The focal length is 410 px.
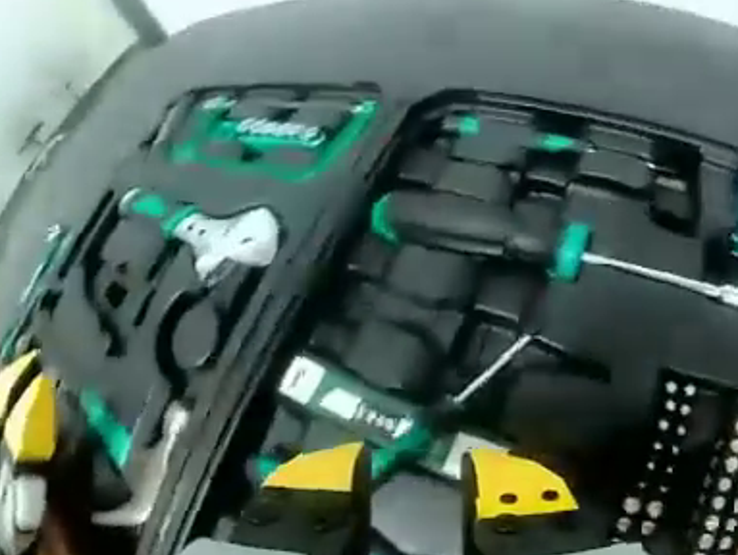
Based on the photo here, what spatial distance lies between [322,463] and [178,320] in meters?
0.11

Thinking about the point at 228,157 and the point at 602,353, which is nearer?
the point at 602,353

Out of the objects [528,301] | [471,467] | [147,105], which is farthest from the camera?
[147,105]

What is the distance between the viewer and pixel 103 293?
202 millimetres

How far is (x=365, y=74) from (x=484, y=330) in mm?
183

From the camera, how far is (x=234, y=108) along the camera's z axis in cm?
25.3

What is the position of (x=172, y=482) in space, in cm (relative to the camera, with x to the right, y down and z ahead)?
(-8.0, 8.0, 13.2)

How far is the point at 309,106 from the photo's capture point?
0.22 m

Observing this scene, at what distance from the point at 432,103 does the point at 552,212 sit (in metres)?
0.09

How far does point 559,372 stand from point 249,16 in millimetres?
528

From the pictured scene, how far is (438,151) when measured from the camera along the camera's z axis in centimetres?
16.6

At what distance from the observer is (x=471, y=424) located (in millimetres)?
108

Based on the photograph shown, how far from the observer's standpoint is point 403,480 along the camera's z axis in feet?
0.35

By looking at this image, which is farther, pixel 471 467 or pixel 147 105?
pixel 147 105

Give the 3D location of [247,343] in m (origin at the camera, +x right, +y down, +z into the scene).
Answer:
(-0.047, 0.025, 0.149)

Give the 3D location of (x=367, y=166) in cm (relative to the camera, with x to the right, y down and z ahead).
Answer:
(-0.1, -4.8, 17.2)

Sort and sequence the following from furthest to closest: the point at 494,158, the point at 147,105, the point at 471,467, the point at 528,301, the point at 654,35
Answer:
the point at 147,105 → the point at 654,35 → the point at 494,158 → the point at 528,301 → the point at 471,467

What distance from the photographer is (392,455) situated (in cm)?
11.2

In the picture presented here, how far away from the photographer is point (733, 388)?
3.07 inches

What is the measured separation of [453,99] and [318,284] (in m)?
0.11

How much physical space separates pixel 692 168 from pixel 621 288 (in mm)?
68

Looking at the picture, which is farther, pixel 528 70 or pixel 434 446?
pixel 528 70

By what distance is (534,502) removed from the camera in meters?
0.07
